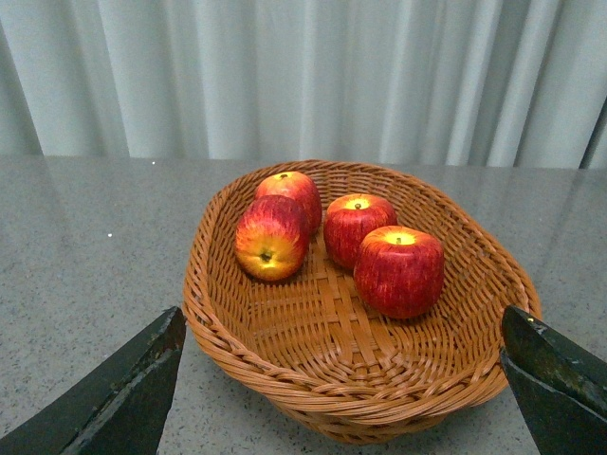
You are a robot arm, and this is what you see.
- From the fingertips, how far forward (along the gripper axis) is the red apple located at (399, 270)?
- 14.4 centimeters
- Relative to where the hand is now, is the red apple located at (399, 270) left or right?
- Right
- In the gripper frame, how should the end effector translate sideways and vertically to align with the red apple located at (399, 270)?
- Right: 6.1 centimeters, down: 9.0 centimeters
